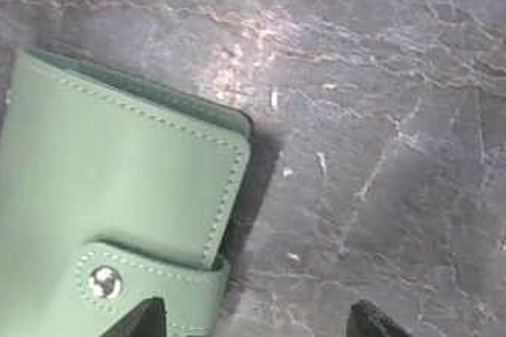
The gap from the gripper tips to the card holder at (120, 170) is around 57 millimeters.
